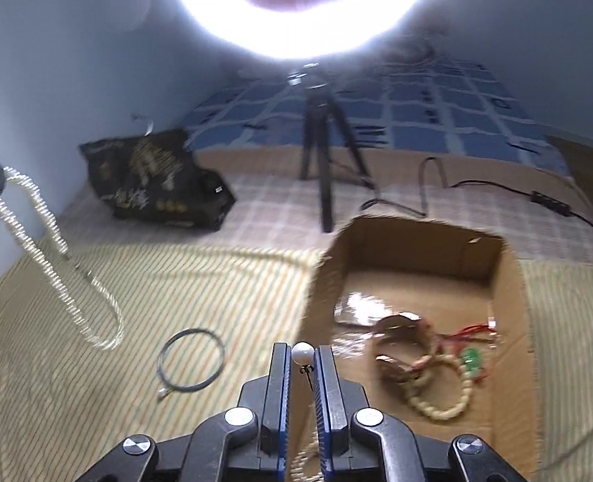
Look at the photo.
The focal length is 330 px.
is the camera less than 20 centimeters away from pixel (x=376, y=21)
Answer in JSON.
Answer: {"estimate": false}
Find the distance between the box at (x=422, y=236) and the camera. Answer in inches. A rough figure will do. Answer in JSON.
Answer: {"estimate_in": 12}
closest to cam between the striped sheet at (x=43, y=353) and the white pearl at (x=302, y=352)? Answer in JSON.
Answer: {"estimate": "white pearl"}
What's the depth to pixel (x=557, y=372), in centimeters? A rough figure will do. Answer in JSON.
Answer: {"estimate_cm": 22}
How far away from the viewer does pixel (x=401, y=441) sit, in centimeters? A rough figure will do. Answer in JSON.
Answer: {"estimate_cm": 6}
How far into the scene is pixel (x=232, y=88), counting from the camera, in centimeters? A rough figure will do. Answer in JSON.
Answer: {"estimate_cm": 107}
